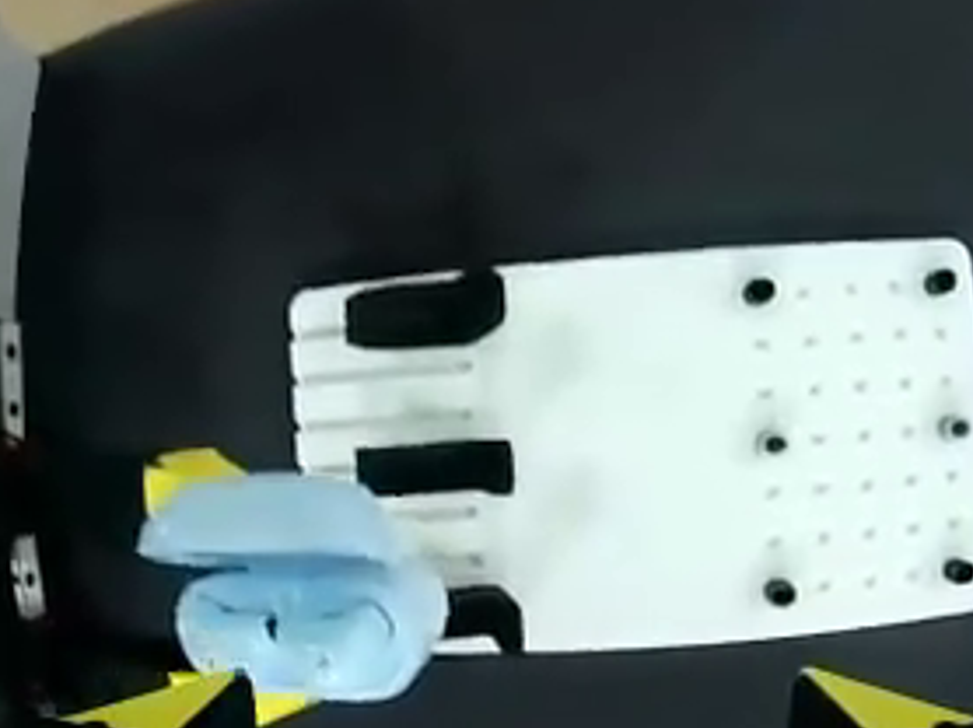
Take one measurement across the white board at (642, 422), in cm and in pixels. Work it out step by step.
True span ≈ 15.8 cm
Endpoints: (630, 256), (660, 644)
Apparent span = √((660 − 630)² + (644 − 256)²) = 389 px
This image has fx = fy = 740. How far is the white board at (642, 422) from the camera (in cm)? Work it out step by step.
Depth = focal length × true span / apparent span = 740 × 15.8 / 389 = 30.1 cm
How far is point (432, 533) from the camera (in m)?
0.30
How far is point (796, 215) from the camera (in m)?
0.29
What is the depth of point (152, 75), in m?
0.33
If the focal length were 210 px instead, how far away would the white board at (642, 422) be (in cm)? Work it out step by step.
Depth = focal length × true span / apparent span = 210 × 15.8 / 389 = 8.5 cm
